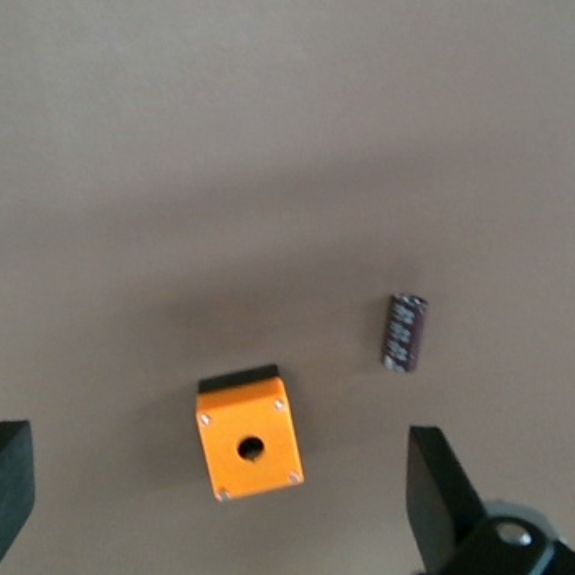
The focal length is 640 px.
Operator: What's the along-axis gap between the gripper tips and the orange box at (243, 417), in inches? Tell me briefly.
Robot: Something like 12.7in.
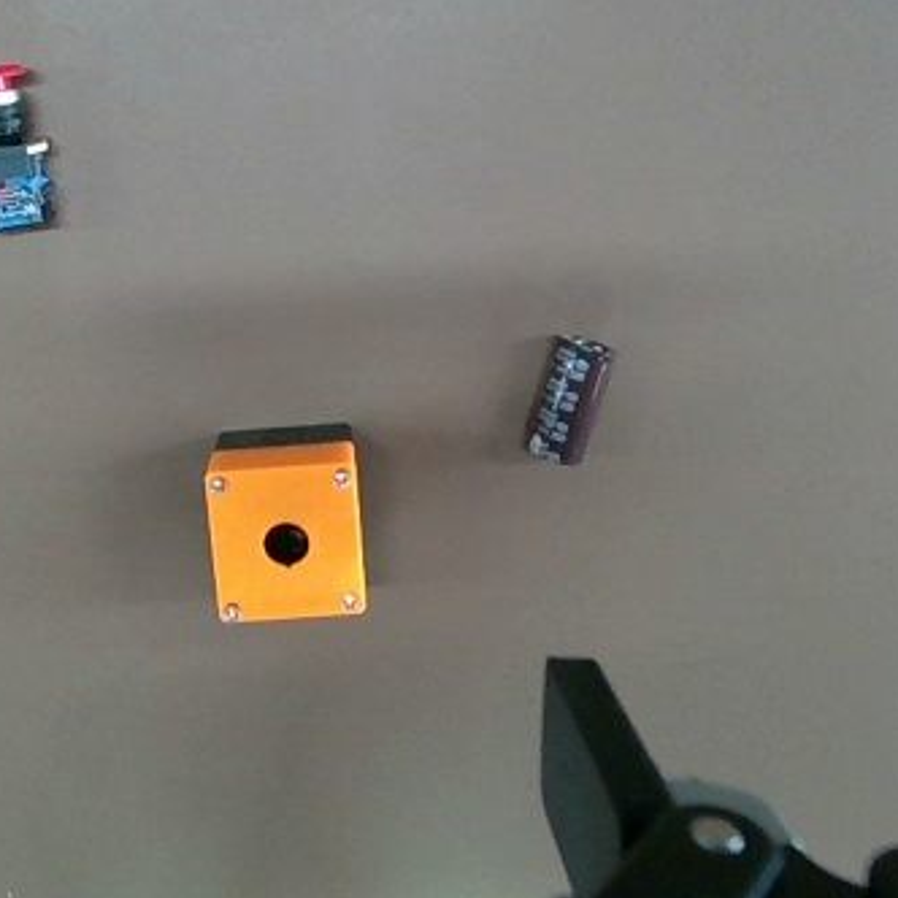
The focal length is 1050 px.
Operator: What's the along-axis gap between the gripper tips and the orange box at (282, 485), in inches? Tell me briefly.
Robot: Something like 13.0in.
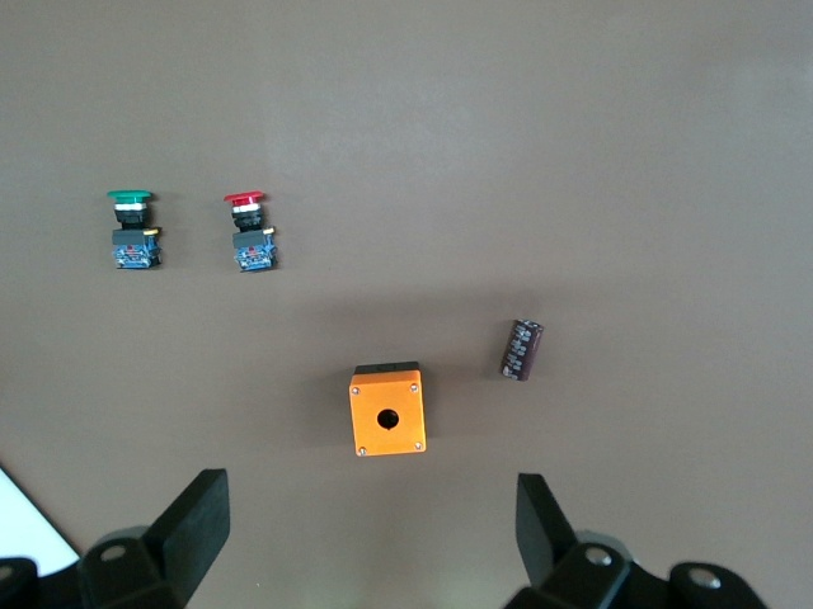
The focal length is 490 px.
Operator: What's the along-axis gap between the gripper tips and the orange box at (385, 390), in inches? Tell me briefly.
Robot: Something like 12.7in.
